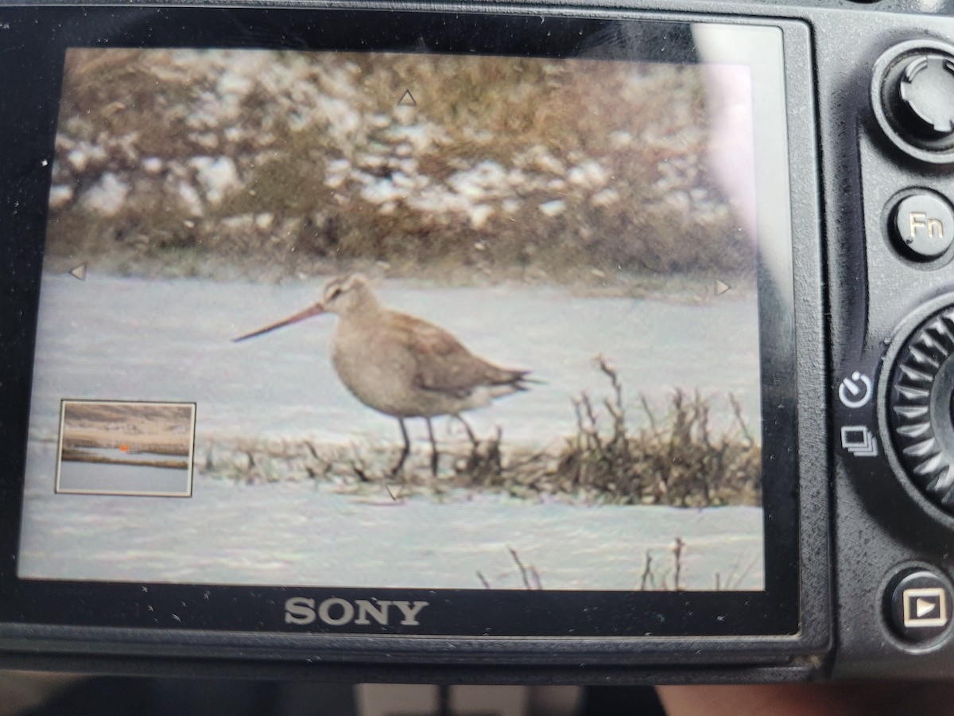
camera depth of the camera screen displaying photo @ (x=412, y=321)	2.6 inches
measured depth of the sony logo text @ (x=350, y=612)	2.6 inches
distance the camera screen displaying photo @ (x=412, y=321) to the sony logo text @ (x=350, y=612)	1.0 inches
